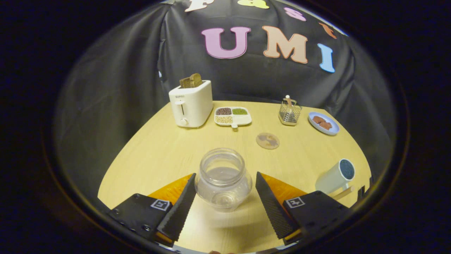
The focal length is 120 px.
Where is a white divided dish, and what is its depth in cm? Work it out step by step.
Location: (240, 119)
Edges: (214, 117), (251, 117)
Span in pixels = 251 - 214 = 37 px
Physical span ~ 15.5 cm
Depth = focal length * physical span / span in pixels = 120 * 15.5 / 37 = 50.3 cm
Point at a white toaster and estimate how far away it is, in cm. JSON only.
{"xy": [191, 100], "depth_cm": 36.2}
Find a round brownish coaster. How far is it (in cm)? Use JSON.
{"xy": [268, 141], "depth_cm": 37.8}
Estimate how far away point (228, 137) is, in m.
0.398
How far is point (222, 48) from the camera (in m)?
0.538
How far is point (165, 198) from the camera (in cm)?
7.8
